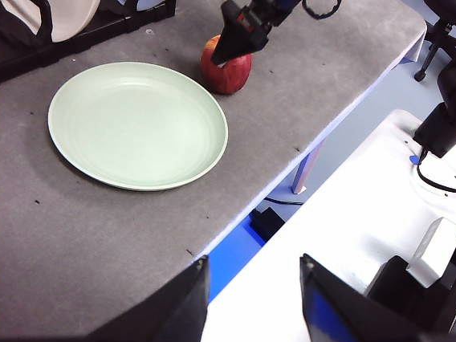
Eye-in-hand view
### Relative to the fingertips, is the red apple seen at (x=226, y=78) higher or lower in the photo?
The red apple seen at (x=226, y=78) is higher in the photo.

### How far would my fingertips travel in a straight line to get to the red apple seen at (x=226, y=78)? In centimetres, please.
The gap is 40.6 centimetres.

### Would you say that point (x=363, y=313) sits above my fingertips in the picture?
No.

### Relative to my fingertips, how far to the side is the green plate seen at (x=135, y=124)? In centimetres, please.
Roughly 14.4 centimetres to the left for the green plate seen at (x=135, y=124).

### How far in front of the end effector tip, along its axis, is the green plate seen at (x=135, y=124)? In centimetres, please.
Estimated 32.7 centimetres.

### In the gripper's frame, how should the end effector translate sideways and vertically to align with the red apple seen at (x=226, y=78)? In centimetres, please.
To center the red apple seen at (x=226, y=78) on the tool axis, the gripper moves 3.8 centimetres to the left and 4.5 centimetres up.

